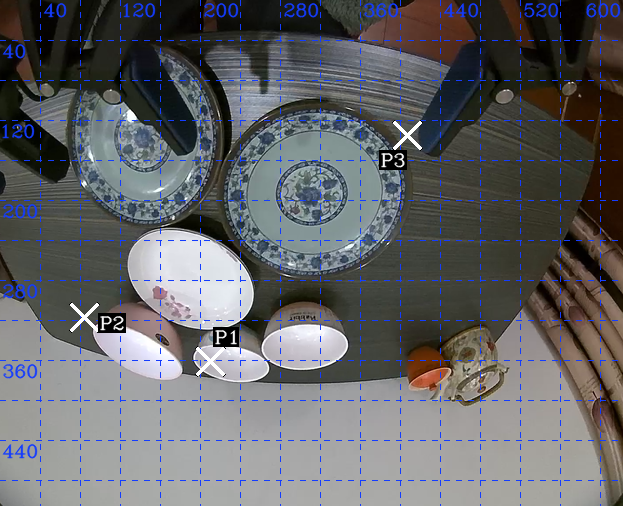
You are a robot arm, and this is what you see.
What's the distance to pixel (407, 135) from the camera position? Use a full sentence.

From the look of it, pixel (407, 135) is 24.1 centimetres from the camera.

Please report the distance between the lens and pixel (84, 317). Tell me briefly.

Looking through the camera, pixel (84, 317) is about 39.4 centimetres away.

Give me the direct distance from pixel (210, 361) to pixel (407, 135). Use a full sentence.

The real-world distance between pixel (210, 361) and pixel (407, 135) is approximately 41.0 centimetres.

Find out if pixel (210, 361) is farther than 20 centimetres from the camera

yes

